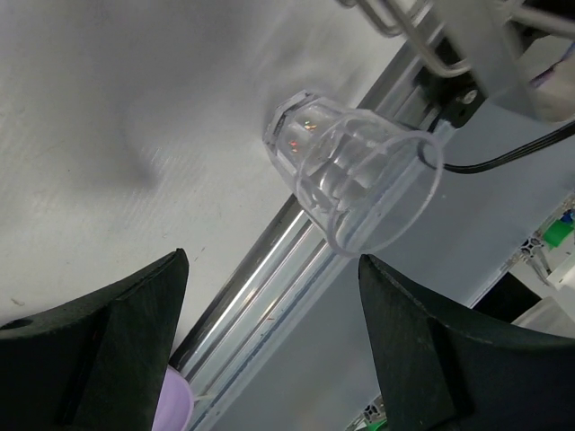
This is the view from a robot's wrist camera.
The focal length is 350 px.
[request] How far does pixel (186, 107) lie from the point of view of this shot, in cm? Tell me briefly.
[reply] Pixel (186, 107) has a depth from the camera of 15.5 centimetres.
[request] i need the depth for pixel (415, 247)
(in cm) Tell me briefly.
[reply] The camera sees pixel (415, 247) at a depth of 36.0 centimetres.
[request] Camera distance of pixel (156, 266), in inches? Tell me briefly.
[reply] The z-distance from the camera to pixel (156, 266) is 4.9 inches.
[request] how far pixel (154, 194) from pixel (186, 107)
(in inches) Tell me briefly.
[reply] A string stretched from pixel (154, 194) to pixel (186, 107) would measure 1.8 inches.
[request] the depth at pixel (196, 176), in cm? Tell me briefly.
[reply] Relative to the camera, pixel (196, 176) sits at a depth of 17.9 centimetres.
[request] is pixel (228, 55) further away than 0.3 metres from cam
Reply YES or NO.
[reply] NO
